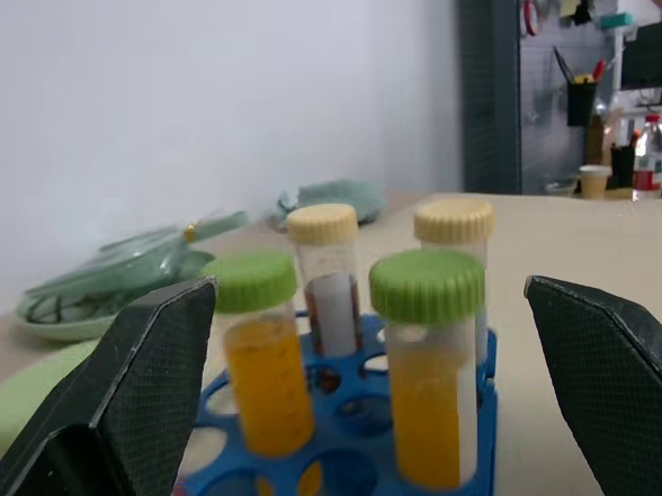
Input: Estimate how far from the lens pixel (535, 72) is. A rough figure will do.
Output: roughly 44 in
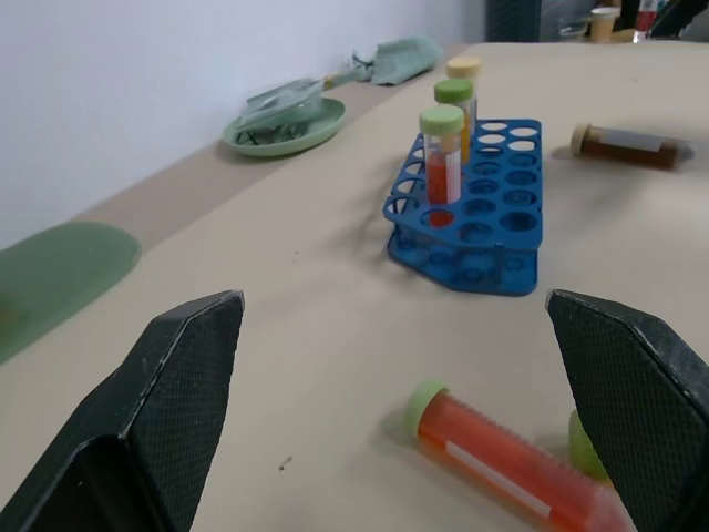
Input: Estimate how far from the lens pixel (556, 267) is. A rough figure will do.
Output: roughly 14 in
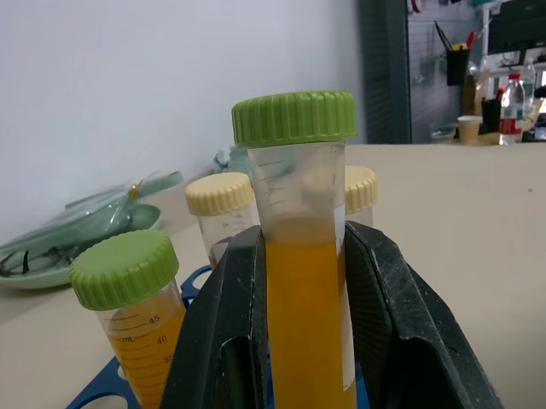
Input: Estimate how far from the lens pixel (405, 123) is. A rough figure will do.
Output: roughly 42 in
